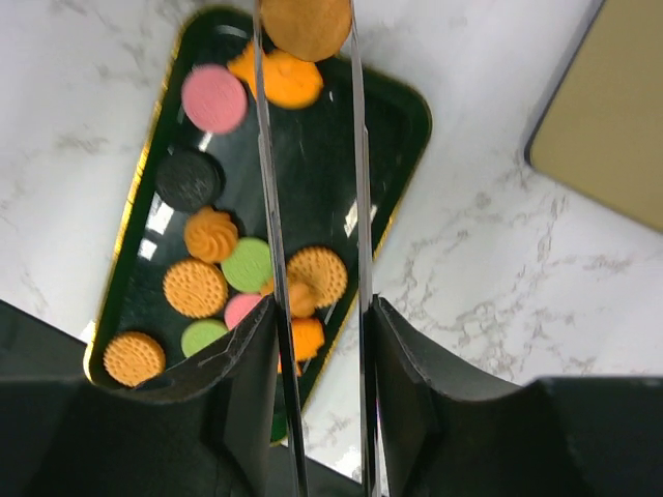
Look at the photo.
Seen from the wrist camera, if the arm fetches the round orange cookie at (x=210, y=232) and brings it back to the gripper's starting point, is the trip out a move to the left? yes
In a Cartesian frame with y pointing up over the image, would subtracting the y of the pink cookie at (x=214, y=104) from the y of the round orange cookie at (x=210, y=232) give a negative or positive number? negative
